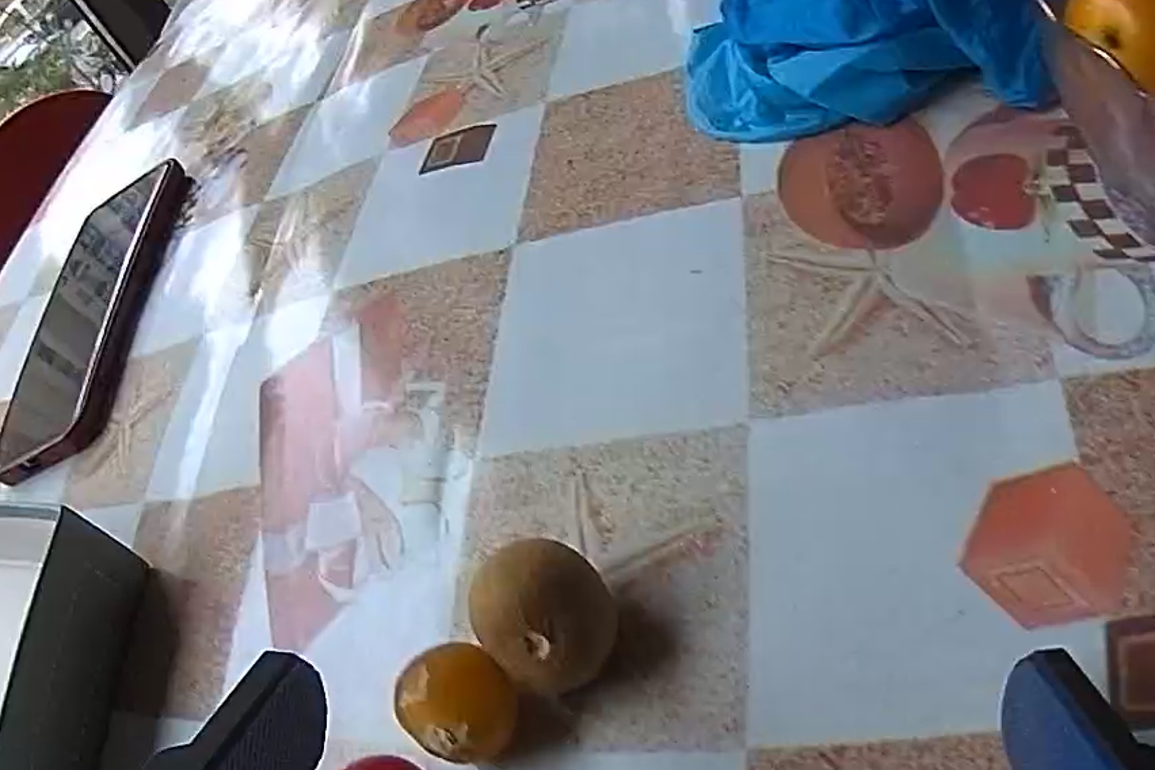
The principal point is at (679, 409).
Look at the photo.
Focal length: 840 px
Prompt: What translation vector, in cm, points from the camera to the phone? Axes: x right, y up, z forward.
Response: -23.9, 2.7, 27.8

